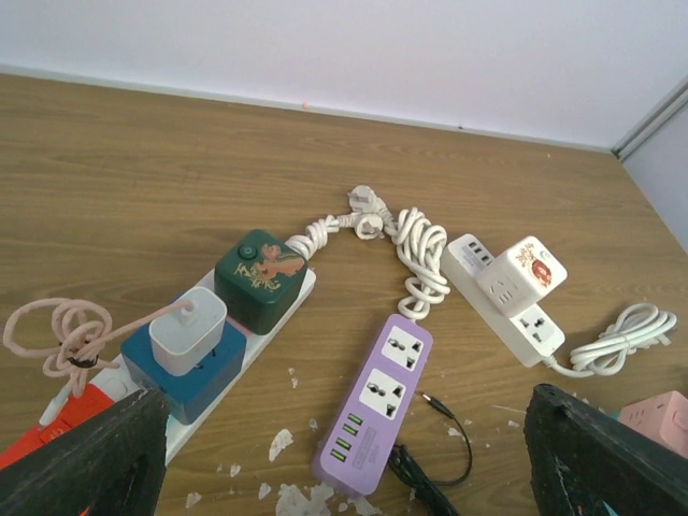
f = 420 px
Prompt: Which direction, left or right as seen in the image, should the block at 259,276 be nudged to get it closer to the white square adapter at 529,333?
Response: right

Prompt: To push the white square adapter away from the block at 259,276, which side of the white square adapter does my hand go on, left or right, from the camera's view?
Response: left

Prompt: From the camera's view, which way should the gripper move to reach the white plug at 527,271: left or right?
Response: right

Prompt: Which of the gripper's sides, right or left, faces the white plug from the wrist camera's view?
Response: right

